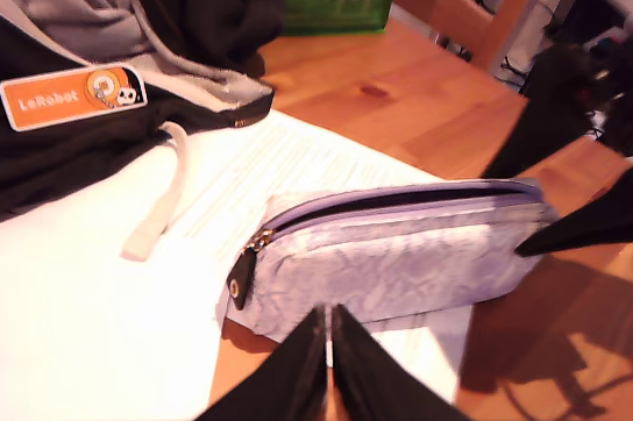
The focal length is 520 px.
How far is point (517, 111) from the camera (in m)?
0.55
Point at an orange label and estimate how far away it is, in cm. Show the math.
Pixel: (71, 95)
Endpoints: (5, 108), (143, 83)
Size in pixels = sqrt((143 - 5)^2 + (108 - 83)^2) = 140 px
Real size ≈ 10.0 cm
Distance from the camera = focal length * real size / size in pixels = 520 * 10.0 / 140 = 37.1 cm
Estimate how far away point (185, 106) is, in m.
0.41
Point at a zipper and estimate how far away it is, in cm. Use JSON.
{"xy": [396, 202], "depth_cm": 26.9}
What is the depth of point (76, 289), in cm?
29.9
